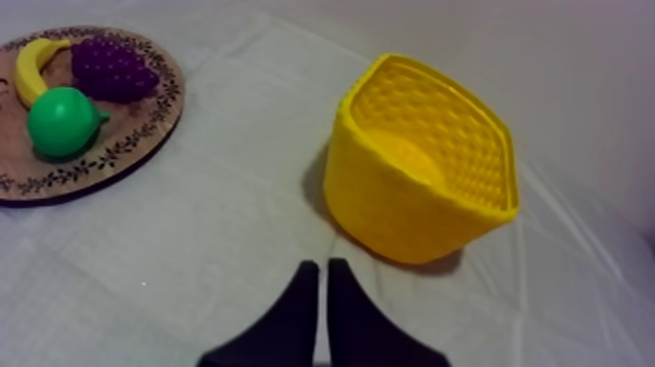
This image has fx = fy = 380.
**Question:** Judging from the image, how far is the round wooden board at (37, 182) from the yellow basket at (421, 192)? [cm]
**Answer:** ~31.2 centimetres

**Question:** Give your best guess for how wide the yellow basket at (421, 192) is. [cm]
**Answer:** ~15.6 centimetres

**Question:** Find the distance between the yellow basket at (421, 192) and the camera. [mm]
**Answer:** ~270 millimetres

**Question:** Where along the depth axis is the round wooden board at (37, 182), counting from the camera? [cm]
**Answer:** ~24.3 centimetres

